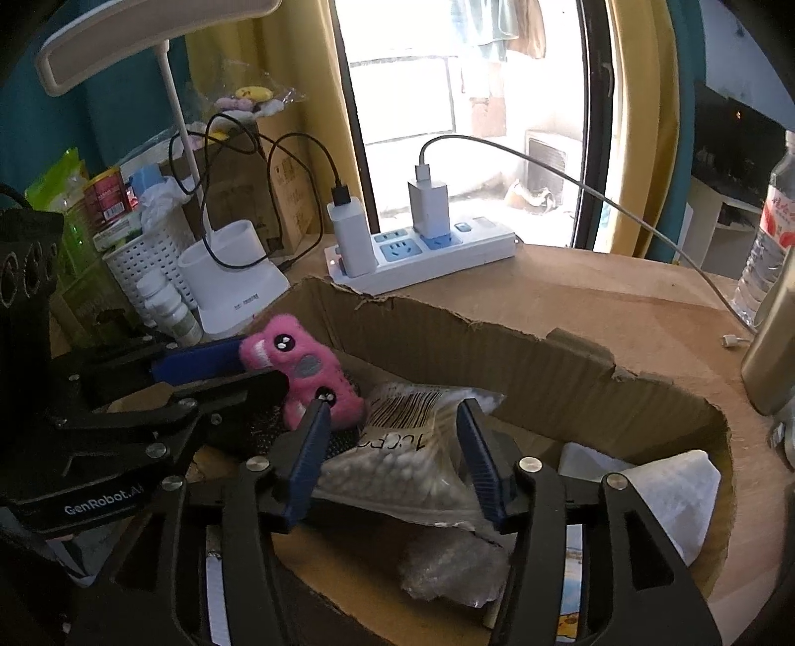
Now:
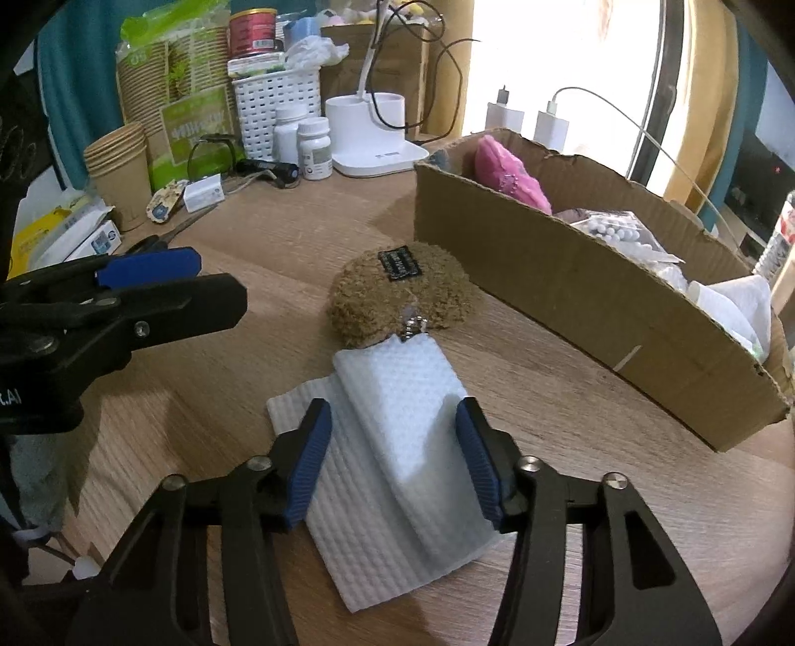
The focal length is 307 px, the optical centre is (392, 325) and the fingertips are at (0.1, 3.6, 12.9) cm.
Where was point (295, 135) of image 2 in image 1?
[159, 309]
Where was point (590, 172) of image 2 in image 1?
[416, 314]
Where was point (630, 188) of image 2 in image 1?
[474, 327]
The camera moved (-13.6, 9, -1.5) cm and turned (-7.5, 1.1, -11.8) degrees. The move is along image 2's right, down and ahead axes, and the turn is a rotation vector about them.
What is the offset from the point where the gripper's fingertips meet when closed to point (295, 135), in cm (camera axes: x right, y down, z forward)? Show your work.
In image 1: (159, 309)
Lens distortion: too large to triangulate
Depth by eye ≈ 24.9 cm
Right of the camera ≈ -9.5 cm
Down from the camera ≈ -18.6 cm
Offset = (right, down, depth) − fingertips = (-9.5, -18.6, 24.9) − (0.1, 3.6, 12.9) = (-9.6, -22.2, 12.0) cm
Between the fingers? no
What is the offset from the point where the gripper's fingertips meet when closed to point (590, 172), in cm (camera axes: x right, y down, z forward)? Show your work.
In image 1: (416, 314)
Lens distortion: too large to triangulate
Depth by eye ≈ 17.2 cm
Right of the camera ≈ 14.7 cm
Down from the camera ≈ -11.4 cm
Offset = (right, down, depth) − fingertips = (14.7, -11.4, 17.2) − (0.1, 3.6, 12.9) = (14.6, -15.0, 4.3) cm
Between the fingers? no
